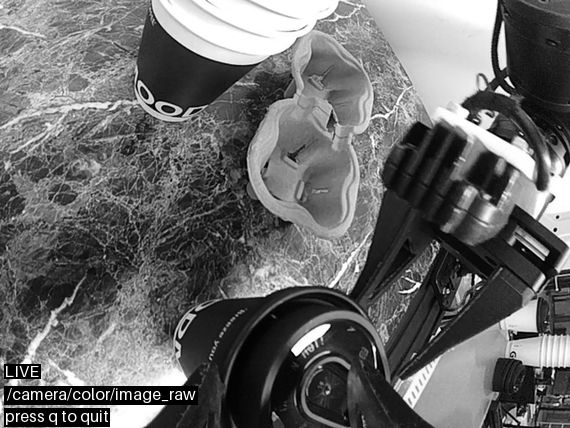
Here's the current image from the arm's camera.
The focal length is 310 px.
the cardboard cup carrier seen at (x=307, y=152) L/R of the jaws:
Right.
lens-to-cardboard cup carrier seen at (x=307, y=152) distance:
10.6in.
